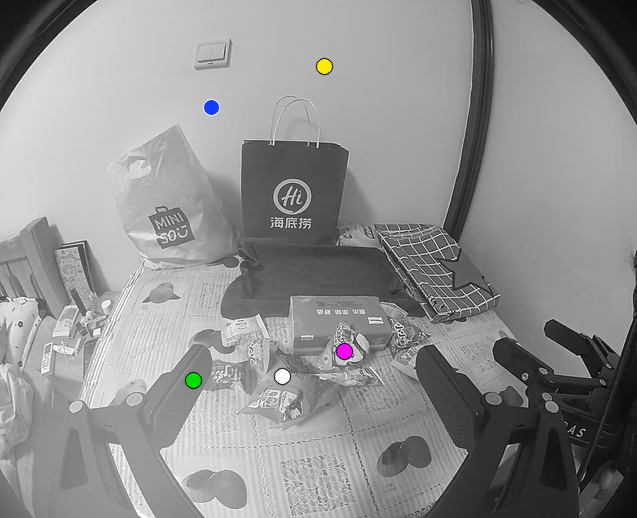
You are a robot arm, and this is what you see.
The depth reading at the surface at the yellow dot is 44.7 centimeters.
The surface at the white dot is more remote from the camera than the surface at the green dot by 19.9 centimeters.
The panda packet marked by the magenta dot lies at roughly 31.6 centimeters from the camera.
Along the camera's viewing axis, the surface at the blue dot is 45.7 centimeters out.
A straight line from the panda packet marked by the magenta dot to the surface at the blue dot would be 61.0 centimeters long.
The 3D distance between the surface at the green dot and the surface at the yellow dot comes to 68.0 centimeters.
